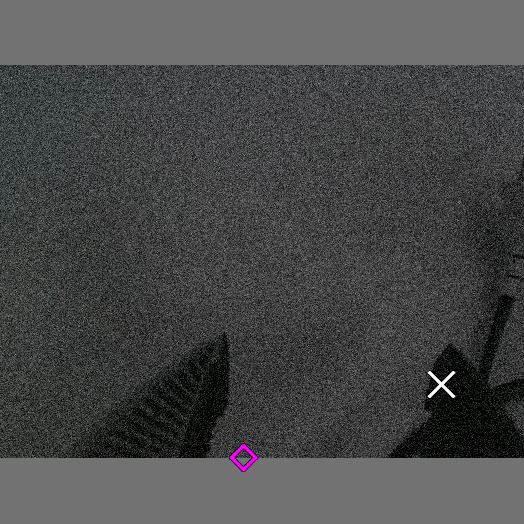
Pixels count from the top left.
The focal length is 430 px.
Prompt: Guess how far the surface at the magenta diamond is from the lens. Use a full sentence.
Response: The camera is separated from the surface at the magenta diamond by 158mm.

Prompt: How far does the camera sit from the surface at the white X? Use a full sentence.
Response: The photo places the surface at the white X at a depth of 97mm.

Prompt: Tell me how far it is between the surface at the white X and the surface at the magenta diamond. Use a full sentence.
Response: The straight-line distance between the surface at the white X and the surface at the magenta diamond is 89mm.

